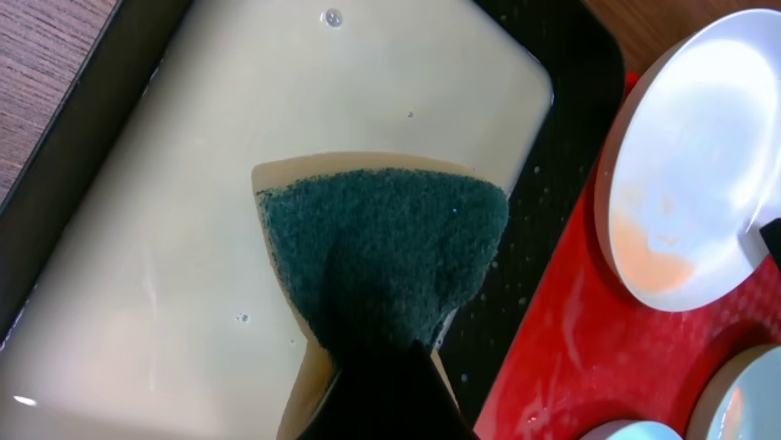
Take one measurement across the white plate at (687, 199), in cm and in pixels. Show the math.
Actual span ≈ 18.5 cm
Edges: (688, 39), (688, 308)
Span in pixels = 308 - 39 = 269 px
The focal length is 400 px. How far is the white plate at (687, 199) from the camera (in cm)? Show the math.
Depth = focal length × actual span / span in pixels = 400 × 18.5 / 269 = 27.5 cm
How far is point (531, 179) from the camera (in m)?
0.209
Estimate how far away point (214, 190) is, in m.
0.158
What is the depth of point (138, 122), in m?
0.144
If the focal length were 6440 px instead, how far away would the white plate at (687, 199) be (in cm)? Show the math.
Depth = focal length × actual span / span in pixels = 6440 × 18.5 / 269 = 442.9 cm
